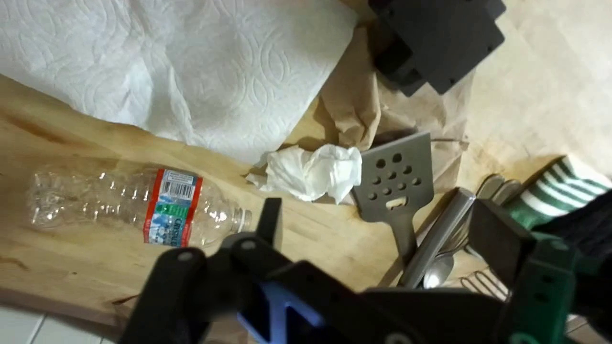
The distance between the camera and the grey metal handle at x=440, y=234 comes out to 427 mm.
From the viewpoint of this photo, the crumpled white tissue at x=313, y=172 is 328 mm away.
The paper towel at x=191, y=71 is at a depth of 283 mm.
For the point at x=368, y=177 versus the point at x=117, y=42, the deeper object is the point at x=368, y=177.
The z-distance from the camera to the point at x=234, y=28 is 268 mm.
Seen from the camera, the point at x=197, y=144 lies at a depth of 321 mm.
